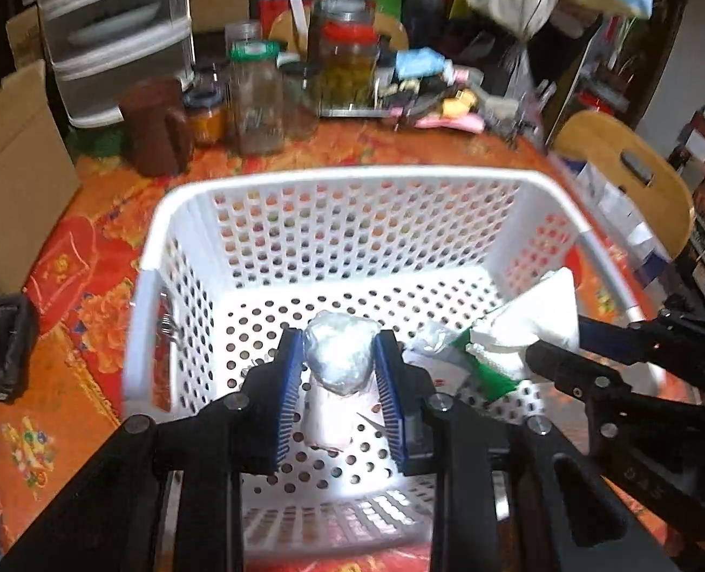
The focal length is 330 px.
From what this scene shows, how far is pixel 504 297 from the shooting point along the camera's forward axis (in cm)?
31.0

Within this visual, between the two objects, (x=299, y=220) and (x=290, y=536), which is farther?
(x=299, y=220)

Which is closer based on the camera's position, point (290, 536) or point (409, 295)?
point (290, 536)

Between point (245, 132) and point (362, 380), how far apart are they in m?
0.374

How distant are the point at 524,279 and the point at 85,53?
1.983ft

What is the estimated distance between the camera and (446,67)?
52.7 cm

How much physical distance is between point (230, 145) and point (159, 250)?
317 millimetres

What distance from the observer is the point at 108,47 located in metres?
0.260

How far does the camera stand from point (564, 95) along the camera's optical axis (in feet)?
5.130

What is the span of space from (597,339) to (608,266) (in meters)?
0.086

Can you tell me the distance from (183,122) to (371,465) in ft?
1.282

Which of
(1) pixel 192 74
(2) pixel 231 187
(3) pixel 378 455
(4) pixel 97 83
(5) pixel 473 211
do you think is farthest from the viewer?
(1) pixel 192 74

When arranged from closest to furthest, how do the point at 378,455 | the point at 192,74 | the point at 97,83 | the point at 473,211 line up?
the point at 378,455 → the point at 473,211 → the point at 97,83 → the point at 192,74

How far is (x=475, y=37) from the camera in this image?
733mm

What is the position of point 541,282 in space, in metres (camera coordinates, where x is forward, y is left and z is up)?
(0.172, -0.111, 0.000)

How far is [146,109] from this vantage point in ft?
0.950

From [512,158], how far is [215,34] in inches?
30.00

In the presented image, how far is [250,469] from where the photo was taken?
68 millimetres

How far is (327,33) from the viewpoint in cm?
38.5

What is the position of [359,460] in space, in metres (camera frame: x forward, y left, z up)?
(0.217, -0.006, -0.127)

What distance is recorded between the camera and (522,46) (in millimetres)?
602

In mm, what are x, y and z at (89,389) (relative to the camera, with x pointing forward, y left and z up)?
(217, 231, -100)

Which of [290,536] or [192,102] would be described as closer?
[290,536]
